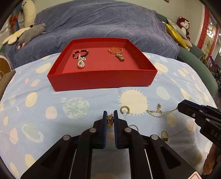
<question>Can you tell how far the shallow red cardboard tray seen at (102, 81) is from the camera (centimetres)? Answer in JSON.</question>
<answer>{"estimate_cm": 17.1}</answer>
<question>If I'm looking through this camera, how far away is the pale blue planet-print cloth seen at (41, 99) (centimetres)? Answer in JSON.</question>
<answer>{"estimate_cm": 15.1}</answer>
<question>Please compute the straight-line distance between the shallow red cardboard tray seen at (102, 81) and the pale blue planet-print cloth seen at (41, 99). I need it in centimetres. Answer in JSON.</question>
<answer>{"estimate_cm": 15.1}</answer>
